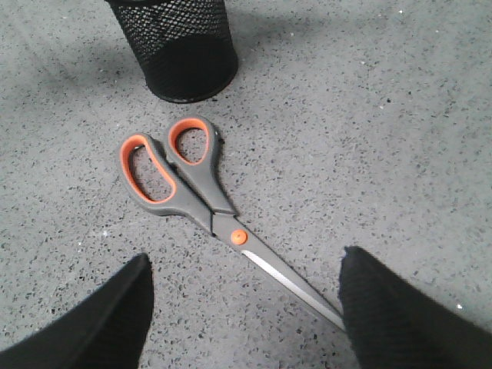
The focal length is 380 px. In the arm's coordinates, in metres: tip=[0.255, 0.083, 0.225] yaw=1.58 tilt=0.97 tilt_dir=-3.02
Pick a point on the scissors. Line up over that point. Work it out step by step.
Scissors: at (197, 197)
Going straight down, the gripper lands at: (287, 346)
Offset right in the image ~ -0.052 m
Offset up in the image ~ 0.093 m
Image right, in the arm's axes = (cos(yaw), sin(yaw)) = (cos(1.58), sin(1.58)) = (-0.009, 1.000)
Image up, in the arm's axes = (-sin(yaw), cos(yaw)) = (-1.000, -0.009)
Move = offset right * image right + offset up * image up = -0.052 * (-0.009, 1.000) + 0.093 * (-1.000, -0.009) = (-0.093, -0.053) m
Target = tip + move = (0.255, 0.083) + (-0.093, -0.053) = (0.162, 0.030) m
Distance to move = sqrt((-0.093)**2 + (-0.053)**2) = 0.107 m
Already lined up (within 0.02 m)? 0.107 >= 0.02, so no
